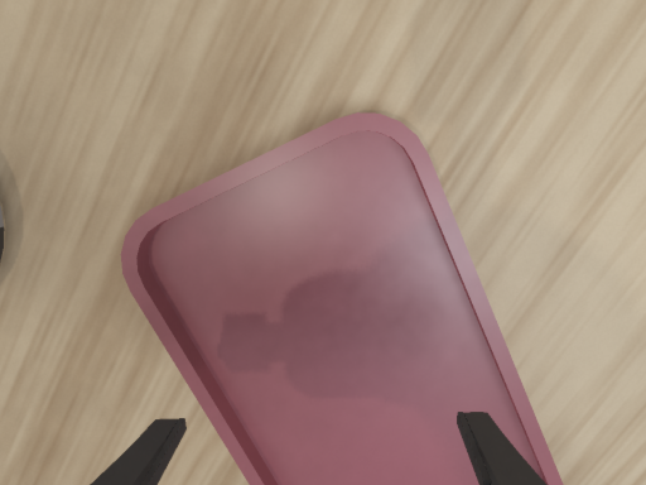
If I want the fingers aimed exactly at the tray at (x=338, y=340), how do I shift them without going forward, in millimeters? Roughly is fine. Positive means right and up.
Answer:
[+5, +7]
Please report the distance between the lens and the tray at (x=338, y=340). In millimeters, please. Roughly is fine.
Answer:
170
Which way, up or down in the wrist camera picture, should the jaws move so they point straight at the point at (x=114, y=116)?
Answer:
up
